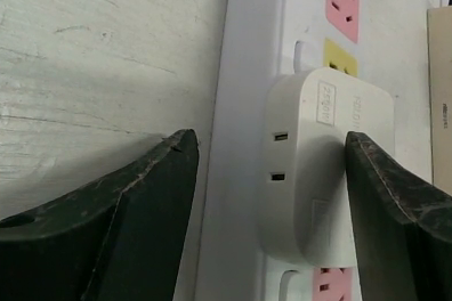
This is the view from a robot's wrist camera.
Told to pick the object farther right in the photo, which should the robot choose: the beige power strip at (451,137) or the white power strip at (279,29)?
Answer:
The beige power strip
Horizontally speaking, is the white power strip at (279,29) between the beige power strip at (451,137) and the right edge of the image?
Answer:
No
For a time-of-flight sensor at the lens, would the white power strip at (279,29) or the beige power strip at (451,137) return its echo earlier? Answer the beige power strip at (451,137) or the white power strip at (279,29).
Answer:
The white power strip
